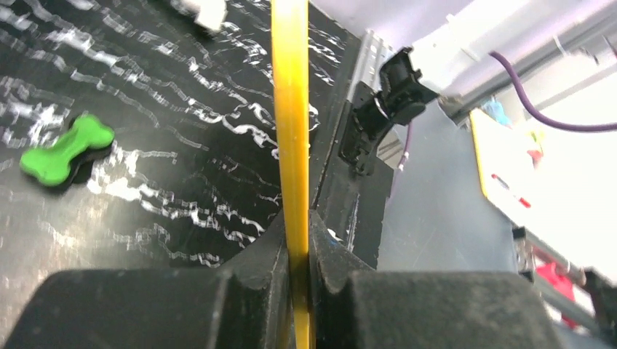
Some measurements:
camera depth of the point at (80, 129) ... 29.0 centimeters
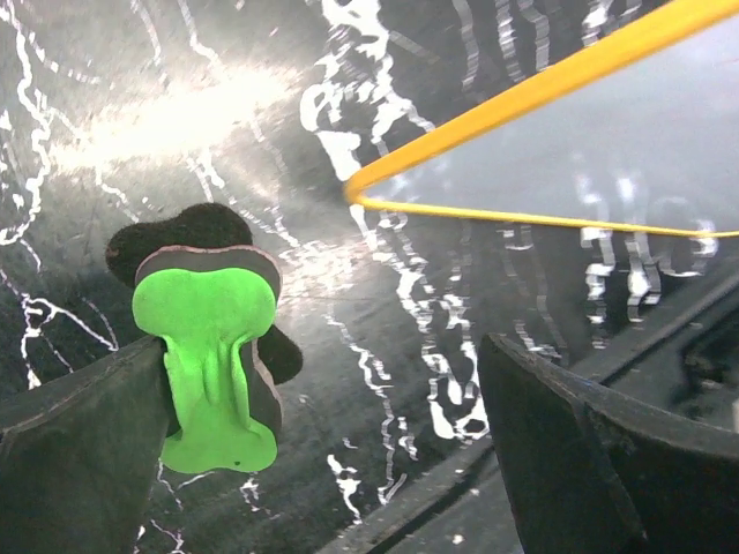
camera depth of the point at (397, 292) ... 26.5 centimeters
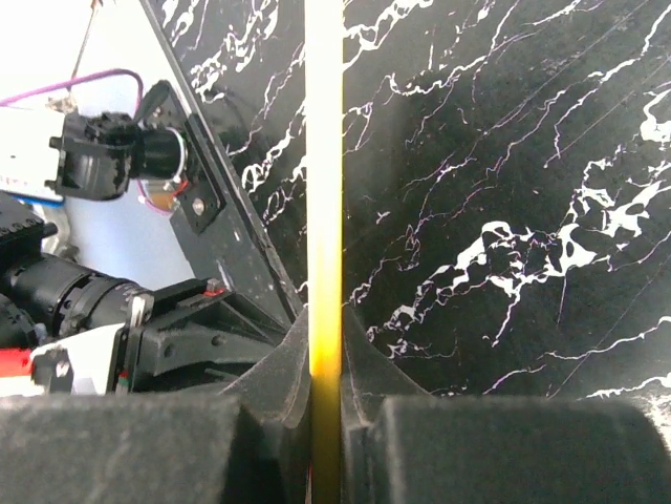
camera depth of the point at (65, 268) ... 30.1 centimeters
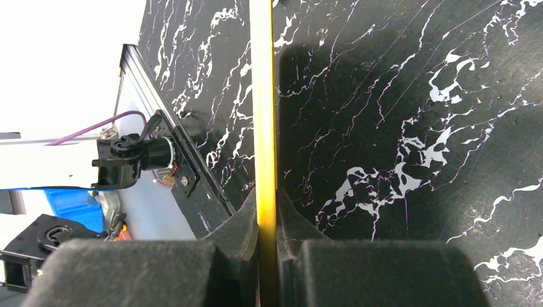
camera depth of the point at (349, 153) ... 30.0 centimeters
